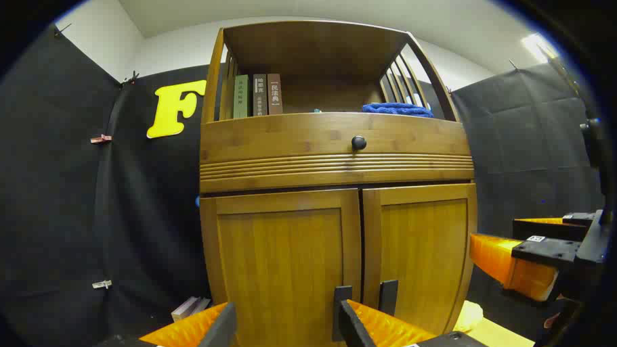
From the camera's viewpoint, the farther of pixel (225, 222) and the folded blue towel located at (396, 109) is the folded blue towel located at (396, 109).
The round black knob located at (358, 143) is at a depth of 14.1in.
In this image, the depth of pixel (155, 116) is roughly 30.2in.
